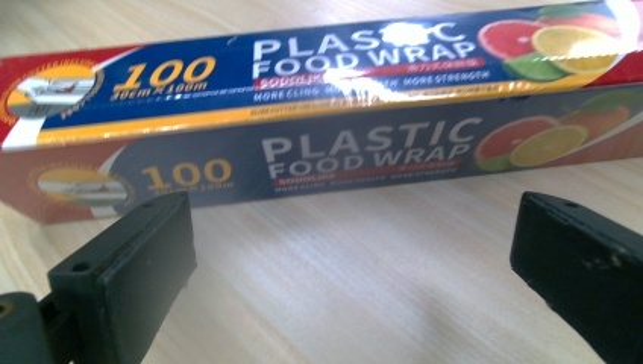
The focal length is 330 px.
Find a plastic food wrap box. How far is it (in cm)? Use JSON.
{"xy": [284, 112], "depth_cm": 11.3}
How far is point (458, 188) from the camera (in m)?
0.16
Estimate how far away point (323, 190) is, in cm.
15.4
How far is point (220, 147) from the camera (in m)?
0.12
